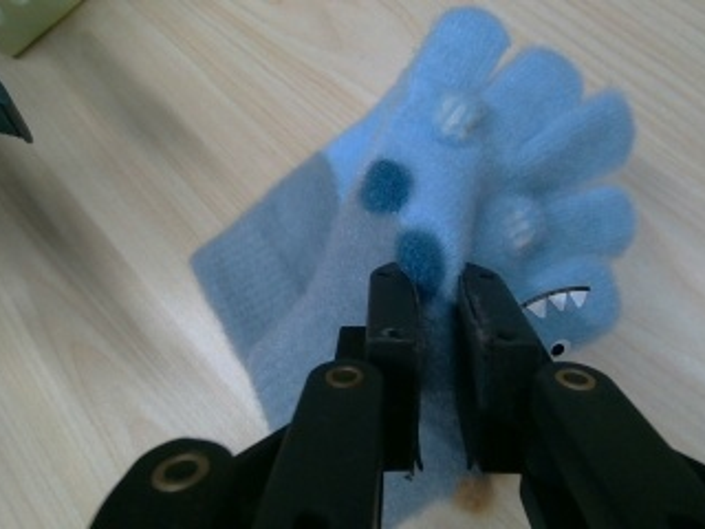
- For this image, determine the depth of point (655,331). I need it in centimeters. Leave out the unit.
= 16
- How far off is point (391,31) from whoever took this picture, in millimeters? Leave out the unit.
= 208
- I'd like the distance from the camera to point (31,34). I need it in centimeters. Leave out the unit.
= 25
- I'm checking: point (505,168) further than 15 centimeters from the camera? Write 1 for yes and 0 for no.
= 0
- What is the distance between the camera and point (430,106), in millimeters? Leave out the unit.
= 91
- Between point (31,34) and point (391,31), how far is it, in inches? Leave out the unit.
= 7
